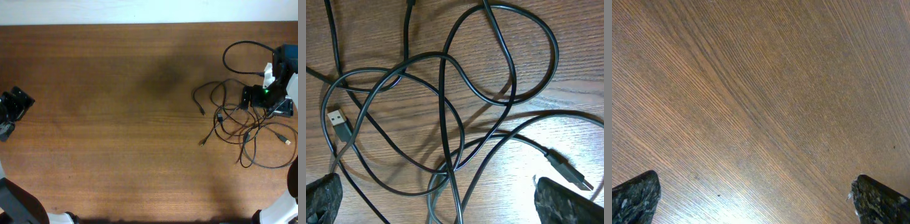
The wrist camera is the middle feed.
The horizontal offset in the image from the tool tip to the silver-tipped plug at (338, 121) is 91 mm left.
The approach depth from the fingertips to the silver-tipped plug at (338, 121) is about 87 mm.
